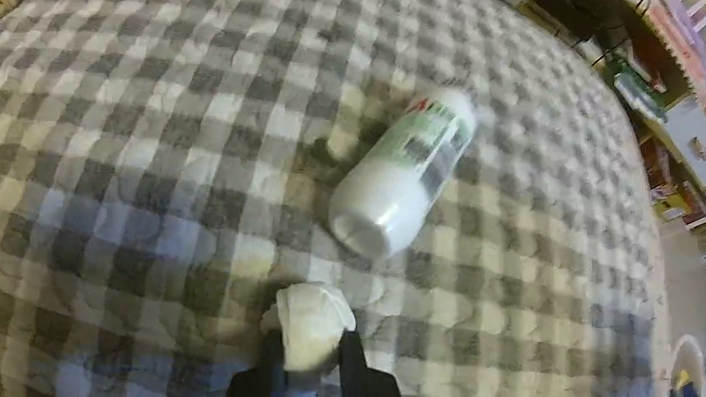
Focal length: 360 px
Prompt: How wide is the white plastic bottle, for grasping purposes?
(A) 3.3 centimeters (B) 1.1 centimeters (C) 1.9 centimeters
Response: (A)

Prompt: Report the depth value at the white plastic bottle.
(A) 7.2 centimeters (B) 12.7 centimeters (C) 22.5 centimeters
Response: (B)

